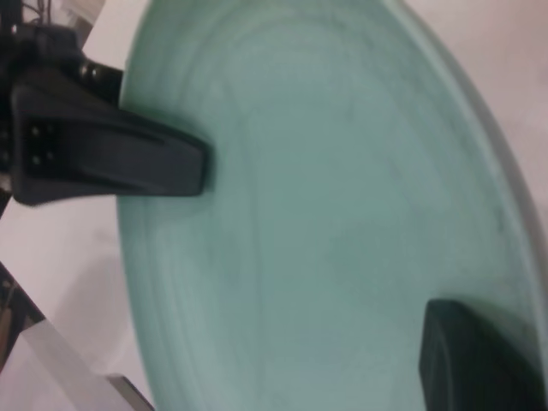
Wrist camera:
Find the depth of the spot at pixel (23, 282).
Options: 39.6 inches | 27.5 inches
27.5 inches

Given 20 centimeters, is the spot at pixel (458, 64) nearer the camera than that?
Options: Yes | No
No

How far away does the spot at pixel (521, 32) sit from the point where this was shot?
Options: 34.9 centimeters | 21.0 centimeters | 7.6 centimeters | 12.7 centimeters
34.9 centimeters

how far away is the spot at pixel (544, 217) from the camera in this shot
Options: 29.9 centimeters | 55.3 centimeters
29.9 centimeters

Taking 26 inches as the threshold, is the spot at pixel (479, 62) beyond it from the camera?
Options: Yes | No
No

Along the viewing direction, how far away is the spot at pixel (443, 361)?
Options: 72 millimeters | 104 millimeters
104 millimeters

